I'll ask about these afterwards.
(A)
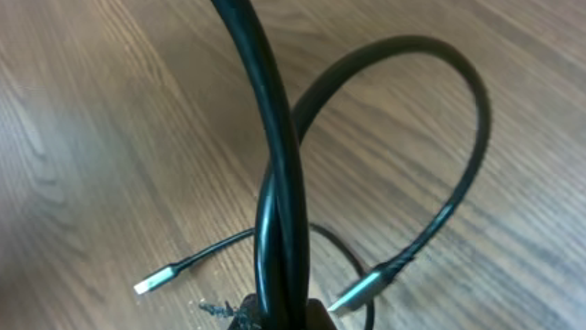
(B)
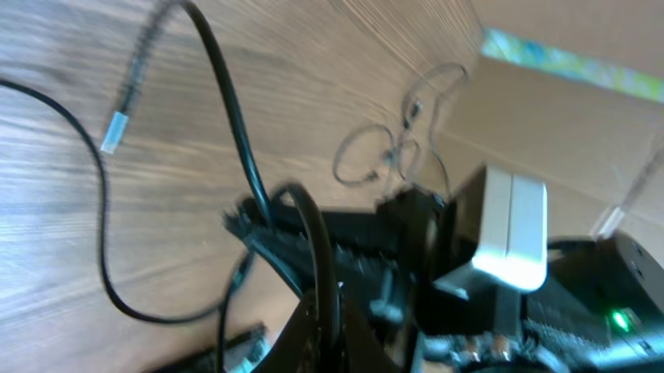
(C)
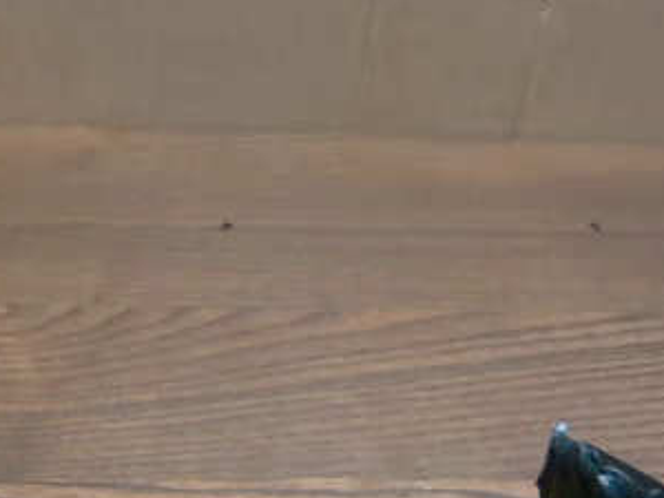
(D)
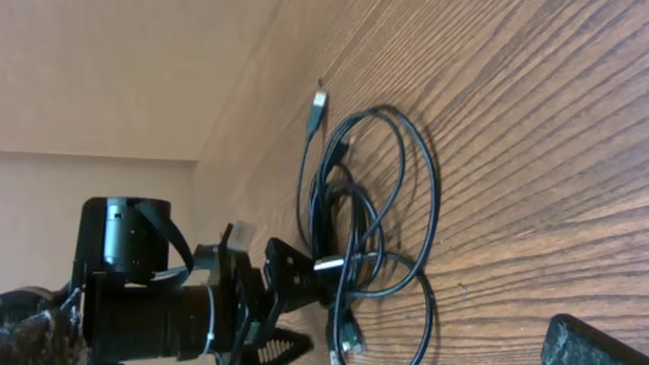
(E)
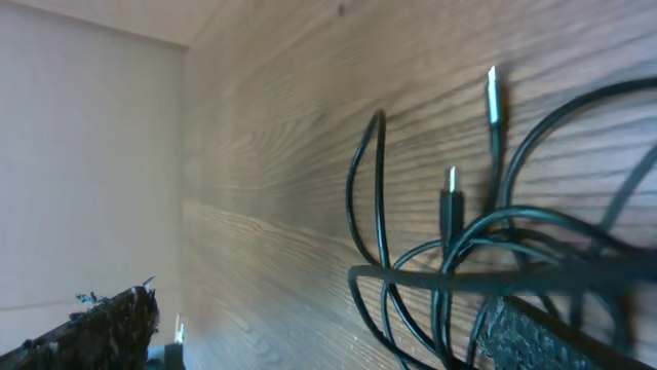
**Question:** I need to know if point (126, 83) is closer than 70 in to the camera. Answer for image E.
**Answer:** Yep

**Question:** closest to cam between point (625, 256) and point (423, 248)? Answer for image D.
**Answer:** point (625, 256)

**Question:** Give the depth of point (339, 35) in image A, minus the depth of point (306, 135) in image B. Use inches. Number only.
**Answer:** -5.6

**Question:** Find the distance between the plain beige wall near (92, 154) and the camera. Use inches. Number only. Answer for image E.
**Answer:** 30.5

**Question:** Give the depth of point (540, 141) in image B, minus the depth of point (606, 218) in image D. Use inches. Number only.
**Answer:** 22.2

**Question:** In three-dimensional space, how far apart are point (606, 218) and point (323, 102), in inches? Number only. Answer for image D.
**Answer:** 11.9

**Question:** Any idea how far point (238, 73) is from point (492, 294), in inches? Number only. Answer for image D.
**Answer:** 22.5

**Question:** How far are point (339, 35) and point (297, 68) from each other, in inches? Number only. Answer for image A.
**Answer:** 1.7

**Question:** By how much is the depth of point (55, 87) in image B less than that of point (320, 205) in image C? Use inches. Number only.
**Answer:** 10.7

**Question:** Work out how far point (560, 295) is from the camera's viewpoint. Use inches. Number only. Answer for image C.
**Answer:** 18.2

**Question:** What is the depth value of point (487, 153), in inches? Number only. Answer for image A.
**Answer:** 11.1

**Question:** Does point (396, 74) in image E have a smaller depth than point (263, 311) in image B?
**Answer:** Yep

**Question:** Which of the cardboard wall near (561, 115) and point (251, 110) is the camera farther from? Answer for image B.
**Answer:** cardboard wall near (561, 115)

